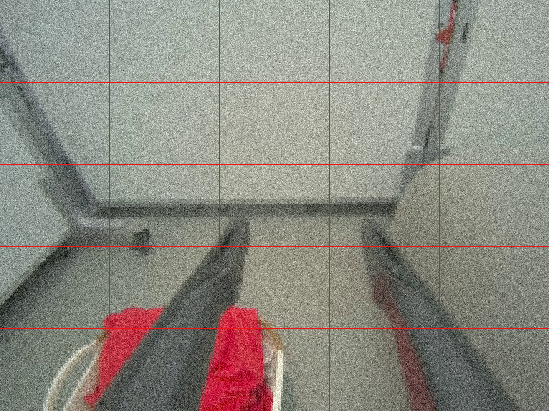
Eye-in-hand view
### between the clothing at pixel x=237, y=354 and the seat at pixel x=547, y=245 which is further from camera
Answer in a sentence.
It's the clothing.

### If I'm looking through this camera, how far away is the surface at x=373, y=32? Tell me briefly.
60.6cm or so.

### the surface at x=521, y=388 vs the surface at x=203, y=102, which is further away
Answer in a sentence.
The surface at x=203, y=102 is the more distant one.

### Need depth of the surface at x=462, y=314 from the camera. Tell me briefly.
Looks like 26.8cm.

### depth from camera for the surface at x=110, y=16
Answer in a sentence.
Its depth is about 66.8cm.

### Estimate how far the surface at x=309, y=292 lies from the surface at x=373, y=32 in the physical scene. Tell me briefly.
Looks like 60.4cm.

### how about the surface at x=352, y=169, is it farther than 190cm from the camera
No.

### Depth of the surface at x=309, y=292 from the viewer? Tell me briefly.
Estimated at 67.4cm.

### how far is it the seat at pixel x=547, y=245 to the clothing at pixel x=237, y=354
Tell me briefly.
roughly 41.4cm

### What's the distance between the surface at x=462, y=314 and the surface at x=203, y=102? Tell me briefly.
~71.9cm

